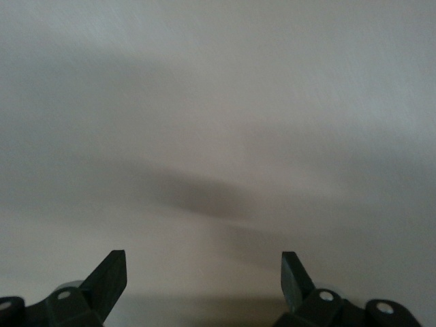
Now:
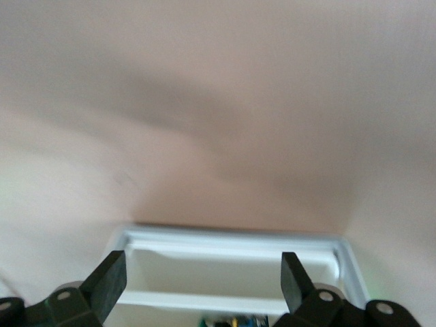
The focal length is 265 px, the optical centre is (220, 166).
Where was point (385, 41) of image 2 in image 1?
[377, 206]
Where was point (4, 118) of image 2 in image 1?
[19, 286]
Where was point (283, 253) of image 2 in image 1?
on the gripper
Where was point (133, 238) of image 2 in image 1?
out of view
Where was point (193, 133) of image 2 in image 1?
[208, 292]
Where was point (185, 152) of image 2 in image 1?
[200, 310]
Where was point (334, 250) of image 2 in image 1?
out of view
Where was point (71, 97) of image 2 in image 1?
[90, 263]
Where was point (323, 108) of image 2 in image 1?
[334, 262]
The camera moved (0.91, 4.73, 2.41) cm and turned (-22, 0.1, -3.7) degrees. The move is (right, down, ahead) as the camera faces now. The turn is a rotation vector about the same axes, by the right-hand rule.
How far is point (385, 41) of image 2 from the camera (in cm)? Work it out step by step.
Same point in image 1: (377, 206)
Lens distortion: small
Corrected for the turn = (377, 206) rotated by (22, -0.1, 3.7) degrees = (378, 113)
Disparity in y = 113 − 41 = 72 px
Pixels from centre = 113 − 166 = -53 px
Depth = (focal length × move down − pixels from centre × move ahead) ÷ disparity = (265 × 4.73 − (-53) × 2.41) ÷ 72 = (1253.45 − (-127.73)) ÷ 72 = 1381.18 ÷ 72 = 19.2 cm
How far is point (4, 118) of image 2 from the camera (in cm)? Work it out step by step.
Same point in image 1: (19, 286)
Lens distortion: small
Corrected for the turn = (19, 286) rotated by (22, -0.1, 3.7) degrees = (31, 165)
Disparity in y = 165 − 118 = 47 px
Pixels from centre = 165 − 166 = -1 px
Depth = (focal length × move down − pixels from centre × move ahead) ÷ disparity = (265 × 4.73 − (-1) × 2.41) ÷ 47 = (1253.45 − (-2.41)) ÷ 47 = 1255.86 ÷ 47 = 26.7 cm
